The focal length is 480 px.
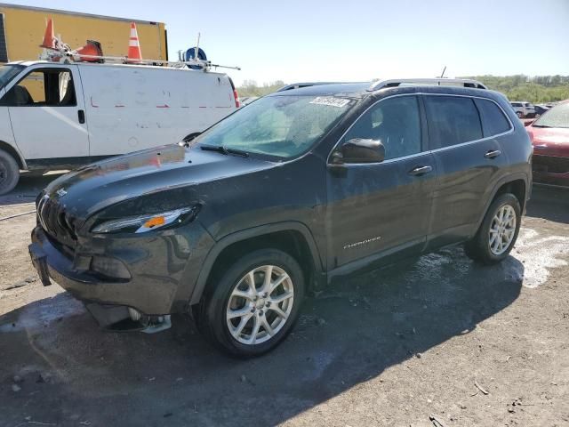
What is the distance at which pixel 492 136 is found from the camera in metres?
4.48

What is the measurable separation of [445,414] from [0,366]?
8.97ft

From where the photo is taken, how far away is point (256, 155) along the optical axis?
3373 mm

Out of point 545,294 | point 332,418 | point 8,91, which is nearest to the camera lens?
point 332,418

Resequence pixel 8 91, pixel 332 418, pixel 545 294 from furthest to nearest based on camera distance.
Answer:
pixel 8 91, pixel 545 294, pixel 332 418

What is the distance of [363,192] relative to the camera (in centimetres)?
340

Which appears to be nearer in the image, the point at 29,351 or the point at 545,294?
the point at 29,351

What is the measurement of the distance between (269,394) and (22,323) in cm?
202

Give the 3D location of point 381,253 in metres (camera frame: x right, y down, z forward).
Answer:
(0.75, 0.30, 3.66)

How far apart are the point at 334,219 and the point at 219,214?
88 centimetres

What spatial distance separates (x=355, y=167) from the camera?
338 cm

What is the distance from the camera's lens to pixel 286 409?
2.70 metres

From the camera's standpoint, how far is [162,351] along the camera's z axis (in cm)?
323

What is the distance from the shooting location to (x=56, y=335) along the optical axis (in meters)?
3.40

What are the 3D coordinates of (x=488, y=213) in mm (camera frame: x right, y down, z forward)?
(1964, -4, 4586)

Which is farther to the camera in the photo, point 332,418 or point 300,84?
point 300,84

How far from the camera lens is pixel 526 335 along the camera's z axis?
357 centimetres

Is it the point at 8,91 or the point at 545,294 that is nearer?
the point at 545,294

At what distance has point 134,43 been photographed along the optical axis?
10.8m

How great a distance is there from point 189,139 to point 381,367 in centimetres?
264

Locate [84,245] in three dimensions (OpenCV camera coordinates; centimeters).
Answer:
(-113, 18, 269)

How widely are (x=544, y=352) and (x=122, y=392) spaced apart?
284cm

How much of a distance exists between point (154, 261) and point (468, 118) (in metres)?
3.15
